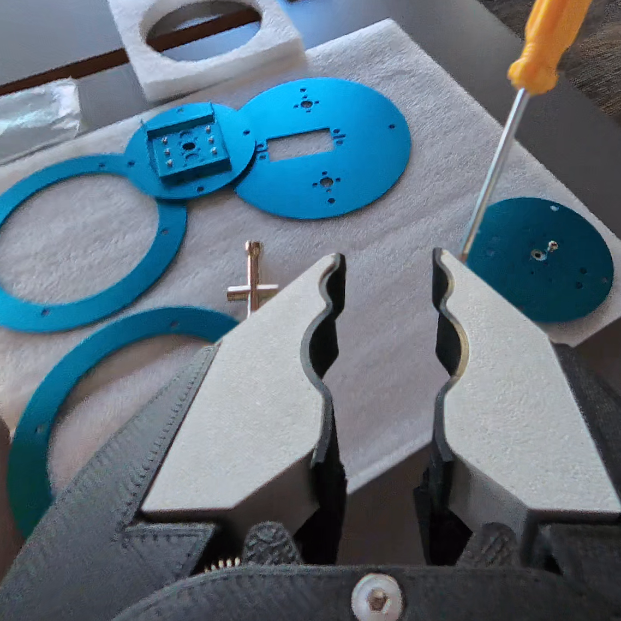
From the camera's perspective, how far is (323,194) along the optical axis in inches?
10.28

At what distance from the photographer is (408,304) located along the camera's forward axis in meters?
0.223

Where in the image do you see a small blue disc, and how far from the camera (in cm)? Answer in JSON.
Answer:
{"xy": [542, 260], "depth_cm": 21.5}

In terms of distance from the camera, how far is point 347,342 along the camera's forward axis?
220 mm

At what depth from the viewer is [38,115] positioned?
308mm

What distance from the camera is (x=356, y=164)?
0.267 meters

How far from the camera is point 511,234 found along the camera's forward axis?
224 mm

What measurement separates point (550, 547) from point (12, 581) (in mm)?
70

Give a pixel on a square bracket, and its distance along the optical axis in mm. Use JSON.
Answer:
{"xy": [188, 155], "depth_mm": 286}

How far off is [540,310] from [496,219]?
0.193 ft

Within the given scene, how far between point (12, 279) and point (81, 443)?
0.349 ft

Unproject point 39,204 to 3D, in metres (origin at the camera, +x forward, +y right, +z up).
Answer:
(0.292, -0.151, 0.064)

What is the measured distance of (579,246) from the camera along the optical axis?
0.704ft

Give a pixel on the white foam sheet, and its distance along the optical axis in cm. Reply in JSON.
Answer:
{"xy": [378, 384], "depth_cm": 20.8}

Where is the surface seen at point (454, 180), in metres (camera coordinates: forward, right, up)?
(0.252, 0.091, 0.080)

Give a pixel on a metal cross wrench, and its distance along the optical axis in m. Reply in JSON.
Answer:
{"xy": [254, 282], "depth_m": 0.237}

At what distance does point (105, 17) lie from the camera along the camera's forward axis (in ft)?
1.236
